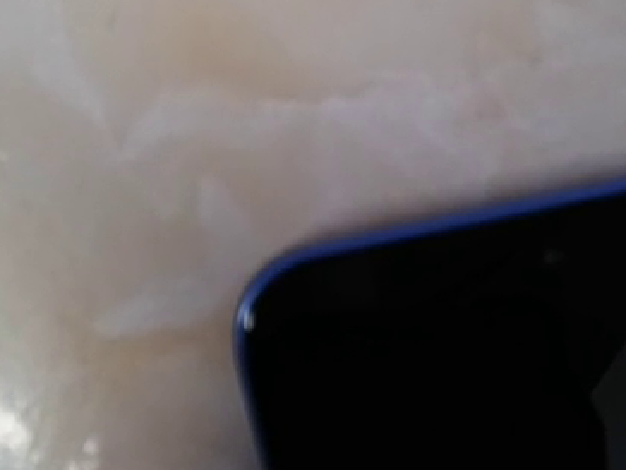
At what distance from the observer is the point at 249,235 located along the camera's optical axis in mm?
120

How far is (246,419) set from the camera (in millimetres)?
123

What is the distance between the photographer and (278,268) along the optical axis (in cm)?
11.2

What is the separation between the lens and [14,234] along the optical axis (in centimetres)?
11.8

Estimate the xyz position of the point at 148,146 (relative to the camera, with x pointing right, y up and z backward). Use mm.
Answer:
(-22, 12, -117)

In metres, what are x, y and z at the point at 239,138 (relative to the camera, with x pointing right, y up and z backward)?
(-0.010, 0.013, -0.118)

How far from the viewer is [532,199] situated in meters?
0.112

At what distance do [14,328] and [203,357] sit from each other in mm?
27

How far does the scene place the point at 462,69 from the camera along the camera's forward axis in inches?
4.64

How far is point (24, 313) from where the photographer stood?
12.0cm

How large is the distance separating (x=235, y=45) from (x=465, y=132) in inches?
1.32

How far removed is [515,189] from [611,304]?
0.021 meters

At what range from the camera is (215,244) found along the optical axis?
0.120 metres

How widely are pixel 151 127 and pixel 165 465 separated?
0.158 feet

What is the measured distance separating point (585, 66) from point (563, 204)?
0.022 m

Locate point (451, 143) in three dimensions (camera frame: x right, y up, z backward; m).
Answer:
(0.019, 0.013, -0.119)

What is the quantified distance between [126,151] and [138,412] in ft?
0.121

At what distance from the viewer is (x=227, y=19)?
11.5 cm
